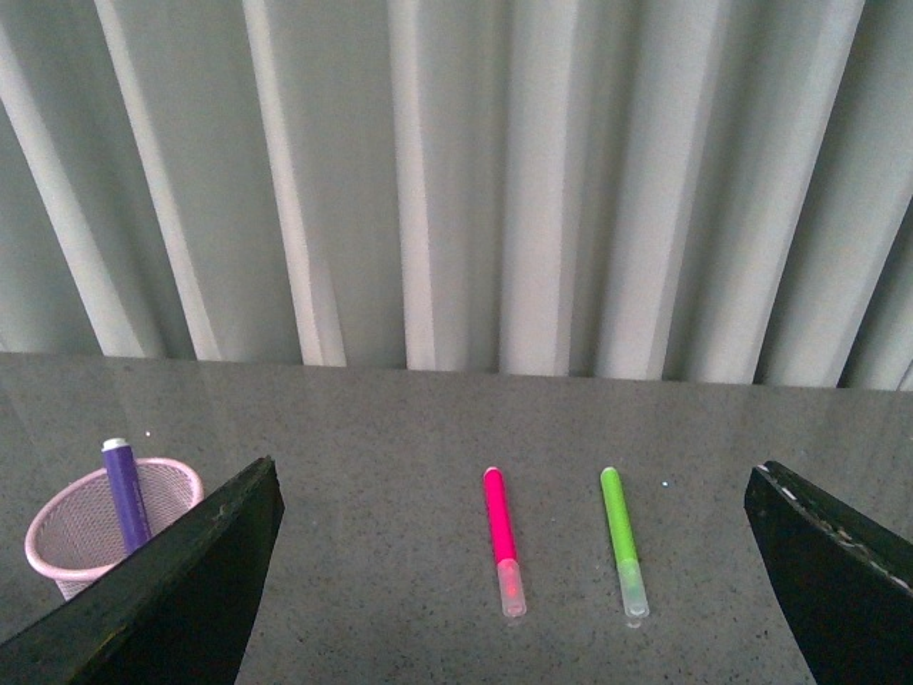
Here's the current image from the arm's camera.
If I exchange the positions of the purple pen at <116, 450> and the pink pen at <495, 495>, which way does the purple pen at <116, 450> travel in this photo, left or right?
=> right
Laying a cloth over one half of the frame, right or left, which half leaves the purple pen at <116, 450> covered?
=> left
